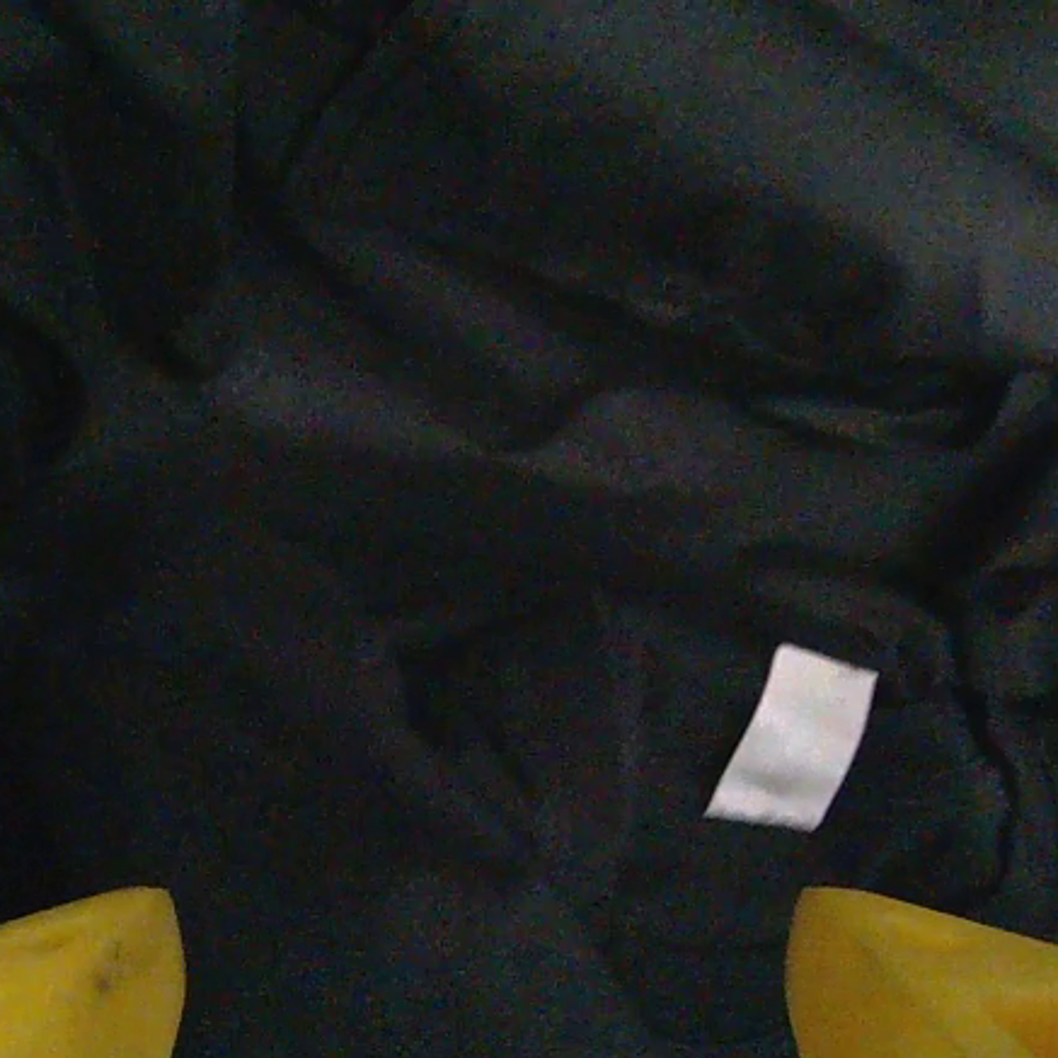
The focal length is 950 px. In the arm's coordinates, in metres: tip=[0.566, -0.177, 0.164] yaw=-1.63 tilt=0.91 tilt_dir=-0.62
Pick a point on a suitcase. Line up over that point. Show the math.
Suitcase: at (342, 437)
Where the gripper would land: (261, 914)
Error right in the picture ≈ 0.033 m
Error up in the picture ≈ 0.102 m
Picture right, in the arm's axes = (cos(yaw), sin(yaw)) = (cos(-1.63), sin(-1.63)) = (-0.059, -0.998)
Picture up, in the arm's axes = (-sin(yaw), cos(yaw)) = (0.998, -0.059)
Move = error right × picture right + error up × picture up = 0.033 × (-0.059, -0.998) + 0.102 × (0.998, -0.059) = (0.100, -0.039) m
Goal = tip + move = (0.566, -0.177) + (0.100, -0.039) = (0.666, -0.216) m
Length of the move = √(0.100² + (-0.039)²) = 0.107 m
Lined up already (within 0.02 m)? 0.107 ≥ 0.02, so no
